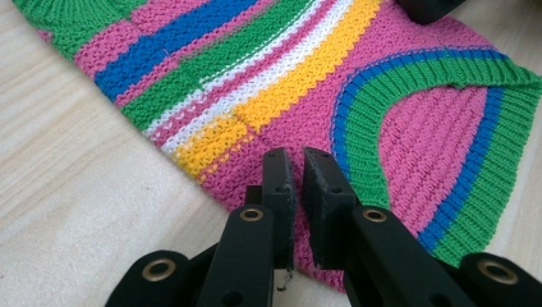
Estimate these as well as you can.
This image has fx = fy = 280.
<question>In this image, which is closer: pixel (343, 253) or the sweater located at (408, 128)?</question>
<answer>pixel (343, 253)</answer>
<question>Find the depth of pixel (53, 270).</question>
<answer>around 0.095 m</answer>
<question>Looking at this photo, is pixel (367, 173) or pixel (442, 21) farther from where the picture was taken?</question>
<answer>pixel (442, 21)</answer>
<question>How far away does pixel (68, 140) sit from the point where this was shot?</question>
<answer>around 0.113 m</answer>
<question>Which is nearer to the camera, would you say: pixel (317, 241) or pixel (61, 99)?</question>
<answer>pixel (317, 241)</answer>
